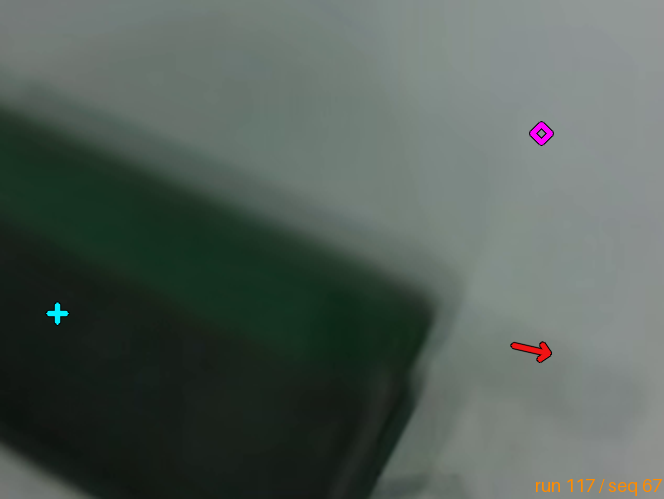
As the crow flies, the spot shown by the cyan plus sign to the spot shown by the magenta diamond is one hundred thirty-six millimetres.
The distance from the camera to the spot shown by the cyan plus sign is three hundred thirty-nine millimetres.
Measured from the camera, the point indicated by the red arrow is three hundred twelve millimetres away.
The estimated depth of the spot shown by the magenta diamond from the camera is three hundred thirty-two millimetres.
